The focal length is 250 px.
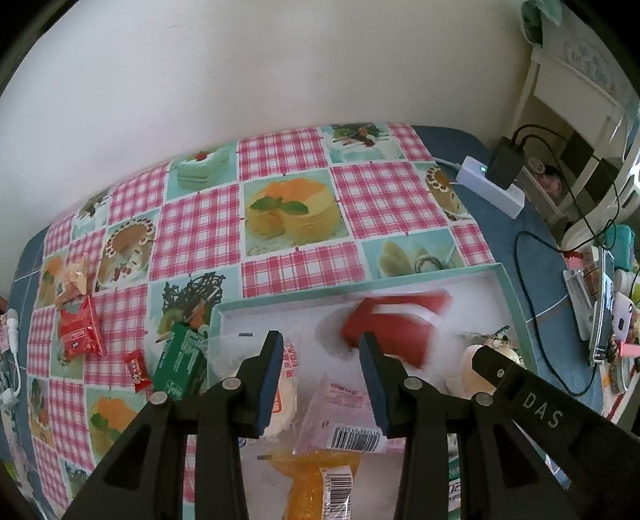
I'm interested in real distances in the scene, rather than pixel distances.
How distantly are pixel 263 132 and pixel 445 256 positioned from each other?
13.08 inches

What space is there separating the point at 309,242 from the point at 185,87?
316 millimetres

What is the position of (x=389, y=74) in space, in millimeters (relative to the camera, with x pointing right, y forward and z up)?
(116, 293, 331)

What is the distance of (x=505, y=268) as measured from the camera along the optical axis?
23.8cm

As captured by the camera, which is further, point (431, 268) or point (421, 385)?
point (431, 268)

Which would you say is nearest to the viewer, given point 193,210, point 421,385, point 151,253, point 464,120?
point 421,385

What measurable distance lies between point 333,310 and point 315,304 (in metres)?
0.017

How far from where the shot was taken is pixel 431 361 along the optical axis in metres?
0.195

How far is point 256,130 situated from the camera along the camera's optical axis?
1.129 ft

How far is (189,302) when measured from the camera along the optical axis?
0.756ft

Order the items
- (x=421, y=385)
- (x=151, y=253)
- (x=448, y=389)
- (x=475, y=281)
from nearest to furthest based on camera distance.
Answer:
(x=421, y=385), (x=448, y=389), (x=475, y=281), (x=151, y=253)

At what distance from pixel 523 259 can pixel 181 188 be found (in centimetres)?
48.8

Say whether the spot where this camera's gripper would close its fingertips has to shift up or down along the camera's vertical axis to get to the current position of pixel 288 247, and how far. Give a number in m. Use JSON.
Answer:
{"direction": "up", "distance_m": 0.063}

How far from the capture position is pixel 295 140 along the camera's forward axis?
32.5 cm

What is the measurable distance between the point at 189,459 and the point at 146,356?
115mm

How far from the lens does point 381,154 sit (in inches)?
12.64

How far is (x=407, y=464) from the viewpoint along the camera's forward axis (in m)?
0.047

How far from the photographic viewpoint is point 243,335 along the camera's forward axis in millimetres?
181

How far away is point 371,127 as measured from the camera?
0.345 meters

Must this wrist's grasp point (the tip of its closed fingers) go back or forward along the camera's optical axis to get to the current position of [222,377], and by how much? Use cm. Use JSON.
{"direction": "forward", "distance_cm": 3.8}

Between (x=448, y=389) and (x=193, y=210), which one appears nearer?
(x=448, y=389)

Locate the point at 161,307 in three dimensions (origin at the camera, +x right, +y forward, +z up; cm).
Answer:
(-17.2, 22.7, -3.6)

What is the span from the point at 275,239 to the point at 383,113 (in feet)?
1.010

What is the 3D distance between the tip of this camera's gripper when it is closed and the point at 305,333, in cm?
8.2

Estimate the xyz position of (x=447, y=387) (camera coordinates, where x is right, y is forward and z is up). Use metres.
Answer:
(0.114, 0.180, -0.100)

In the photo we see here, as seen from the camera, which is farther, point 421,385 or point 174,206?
point 174,206

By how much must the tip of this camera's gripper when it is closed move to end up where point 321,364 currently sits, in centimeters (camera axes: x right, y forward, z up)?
(0.2, 6.7, -4.1)
